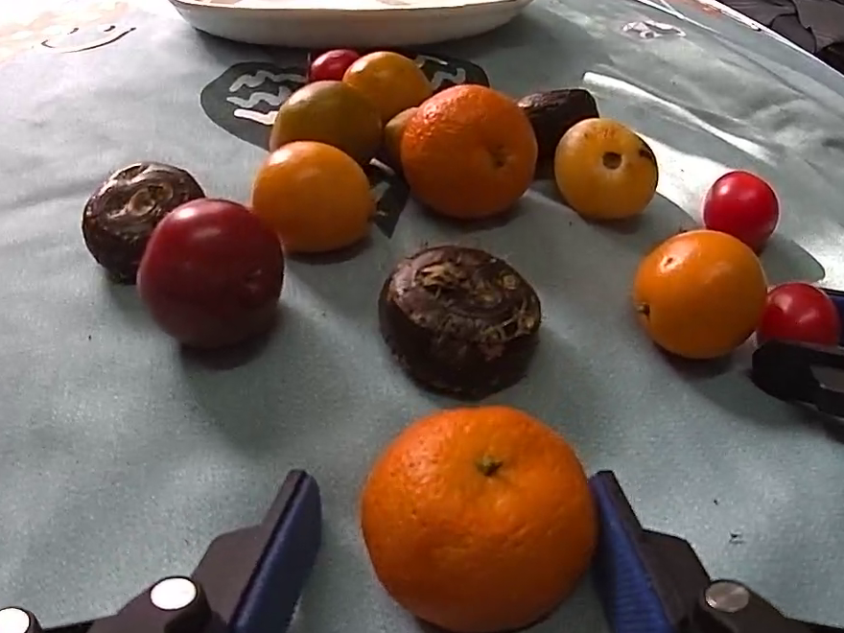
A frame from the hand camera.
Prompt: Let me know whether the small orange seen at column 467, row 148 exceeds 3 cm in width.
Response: Yes.

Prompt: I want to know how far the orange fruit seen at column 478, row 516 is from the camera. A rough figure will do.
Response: Roughly 9 cm.

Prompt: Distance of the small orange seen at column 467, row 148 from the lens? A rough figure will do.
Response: Roughly 18 cm.

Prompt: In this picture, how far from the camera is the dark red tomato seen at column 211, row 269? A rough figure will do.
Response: Roughly 13 cm.

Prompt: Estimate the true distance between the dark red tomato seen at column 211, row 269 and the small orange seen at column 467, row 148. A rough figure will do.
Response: Roughly 9 cm.

